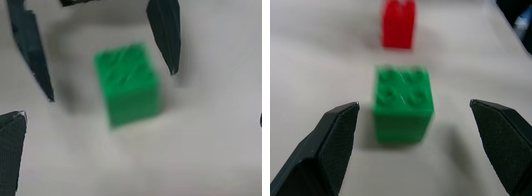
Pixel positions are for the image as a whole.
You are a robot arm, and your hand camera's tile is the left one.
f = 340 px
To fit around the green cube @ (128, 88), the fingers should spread 3 centimetres.
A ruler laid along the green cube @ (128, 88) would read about 4 centimetres.
